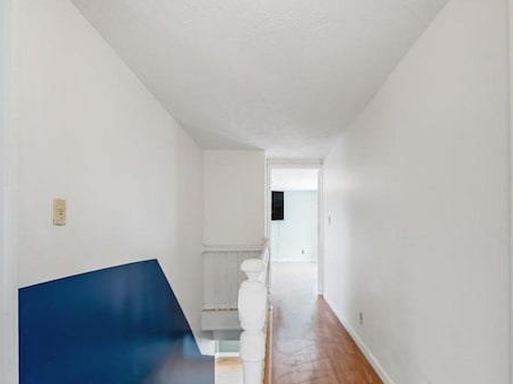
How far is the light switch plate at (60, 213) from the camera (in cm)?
143.3
